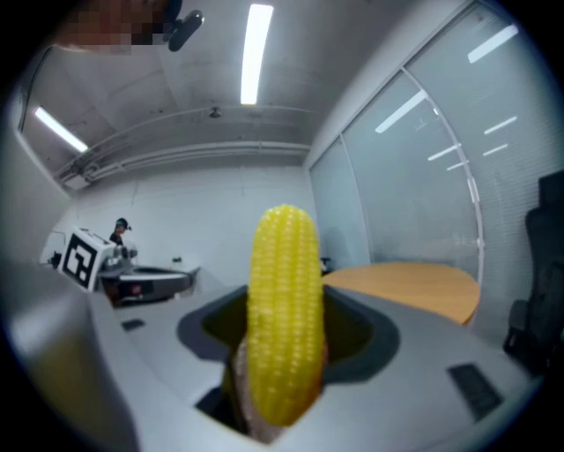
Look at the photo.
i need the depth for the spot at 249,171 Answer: 2.58 m
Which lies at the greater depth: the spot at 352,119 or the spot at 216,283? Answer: the spot at 216,283
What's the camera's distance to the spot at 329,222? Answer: 2.15 m
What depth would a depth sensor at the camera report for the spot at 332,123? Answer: 1.63 m
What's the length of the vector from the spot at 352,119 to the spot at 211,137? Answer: 2.53 m
